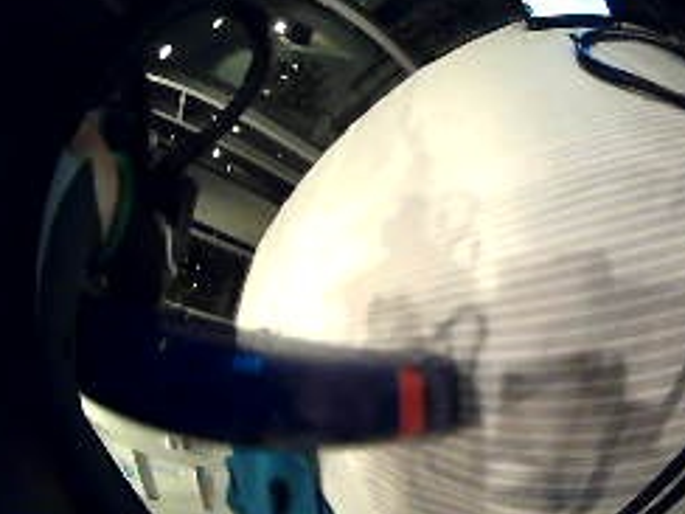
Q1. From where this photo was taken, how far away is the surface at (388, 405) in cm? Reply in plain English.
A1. Roughly 6.1 centimetres from the viewpoint.

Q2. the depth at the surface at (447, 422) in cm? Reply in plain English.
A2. Roughly 6.6 centimetres from the viewpoint.

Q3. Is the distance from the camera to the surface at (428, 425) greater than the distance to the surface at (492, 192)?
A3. No.

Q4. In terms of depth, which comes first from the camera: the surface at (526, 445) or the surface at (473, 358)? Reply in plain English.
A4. Closer: the surface at (526, 445)

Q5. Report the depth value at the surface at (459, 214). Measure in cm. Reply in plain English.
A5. Maybe 11.5 centimetres.

